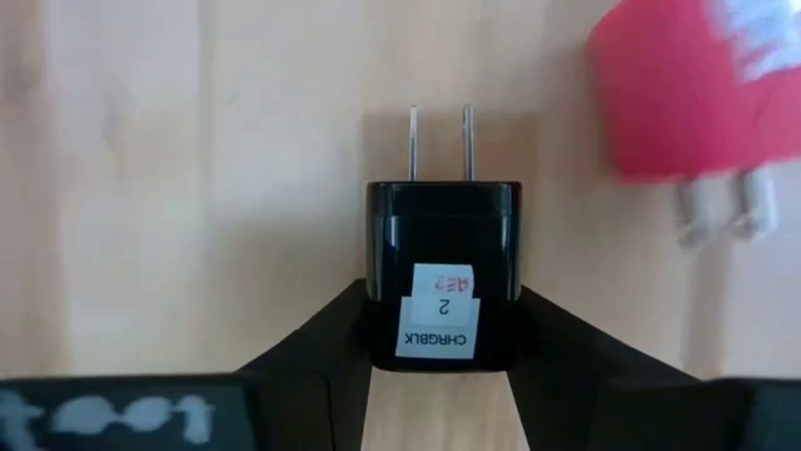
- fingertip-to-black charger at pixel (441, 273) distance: 2.8cm.
